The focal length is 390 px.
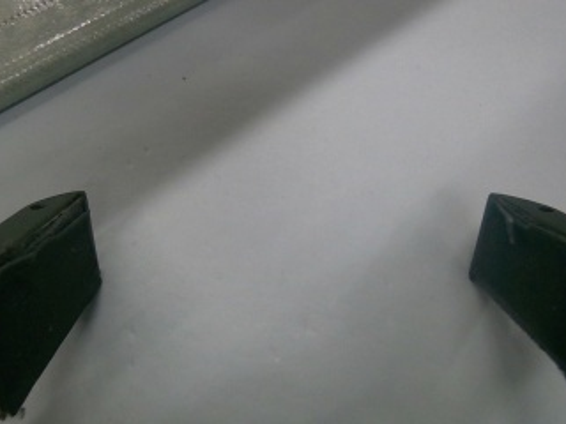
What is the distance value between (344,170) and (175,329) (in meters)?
0.062

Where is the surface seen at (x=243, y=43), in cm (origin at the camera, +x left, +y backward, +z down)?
(1.3, -12.5, -5.6)

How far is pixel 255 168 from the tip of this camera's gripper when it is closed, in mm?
10

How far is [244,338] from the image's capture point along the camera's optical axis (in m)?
0.090

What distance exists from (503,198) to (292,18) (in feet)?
0.298

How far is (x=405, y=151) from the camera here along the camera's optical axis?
0.114 metres

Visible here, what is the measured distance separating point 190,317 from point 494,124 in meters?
0.105

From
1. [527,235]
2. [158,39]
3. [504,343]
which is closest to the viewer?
[527,235]

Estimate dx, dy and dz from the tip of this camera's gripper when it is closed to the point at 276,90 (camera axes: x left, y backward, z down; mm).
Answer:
(0, -11, -33)

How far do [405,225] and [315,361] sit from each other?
0.141 feet

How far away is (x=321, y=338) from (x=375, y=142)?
0.058 m

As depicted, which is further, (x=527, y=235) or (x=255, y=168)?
(x=255, y=168)

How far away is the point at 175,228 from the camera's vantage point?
0.325 feet

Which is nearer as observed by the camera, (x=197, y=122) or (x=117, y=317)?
(x=117, y=317)

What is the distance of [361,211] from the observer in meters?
0.106

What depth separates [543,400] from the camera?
91mm

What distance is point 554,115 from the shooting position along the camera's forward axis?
124 mm

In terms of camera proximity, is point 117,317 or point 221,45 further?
point 221,45

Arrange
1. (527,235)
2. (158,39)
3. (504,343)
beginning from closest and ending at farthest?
(527,235), (504,343), (158,39)

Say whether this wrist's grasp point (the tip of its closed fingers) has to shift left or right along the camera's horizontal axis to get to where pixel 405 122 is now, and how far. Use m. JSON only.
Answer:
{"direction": "right", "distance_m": 0.039}

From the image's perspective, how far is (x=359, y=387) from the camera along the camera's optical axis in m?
0.088

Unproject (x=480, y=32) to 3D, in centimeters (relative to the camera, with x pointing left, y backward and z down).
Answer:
(-6.8, -13.6, -6.2)

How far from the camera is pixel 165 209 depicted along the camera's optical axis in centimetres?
10.1

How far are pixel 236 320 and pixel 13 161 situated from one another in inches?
3.02

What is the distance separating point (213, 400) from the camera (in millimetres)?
85

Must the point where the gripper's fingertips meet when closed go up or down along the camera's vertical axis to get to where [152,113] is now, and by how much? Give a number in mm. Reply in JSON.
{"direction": "up", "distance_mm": 25}

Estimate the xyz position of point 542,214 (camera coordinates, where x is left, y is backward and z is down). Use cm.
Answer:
(-4.9, -7.6, 0.0)
